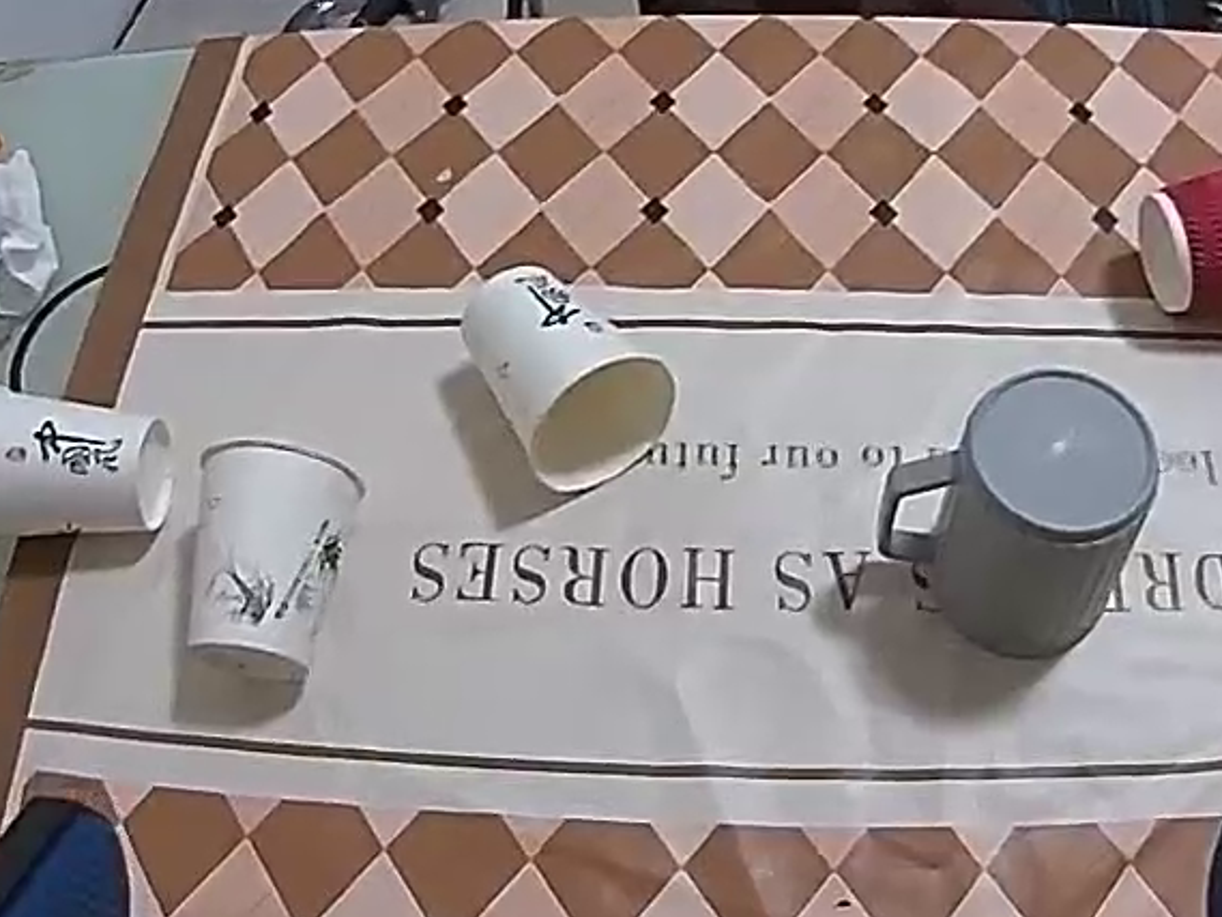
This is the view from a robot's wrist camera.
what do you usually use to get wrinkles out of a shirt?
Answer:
A clothes iron
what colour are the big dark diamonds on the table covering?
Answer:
Brown
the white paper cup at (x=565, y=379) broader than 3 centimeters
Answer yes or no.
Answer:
yes
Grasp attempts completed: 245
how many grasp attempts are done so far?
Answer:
245 grasp attempts have been completed so far.
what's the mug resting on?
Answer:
The patterned table covering
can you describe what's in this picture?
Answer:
Several paper cups and an upside-down mug sit on a table covering with a diamond pattern and printed text, most of the cups lying on their sides.
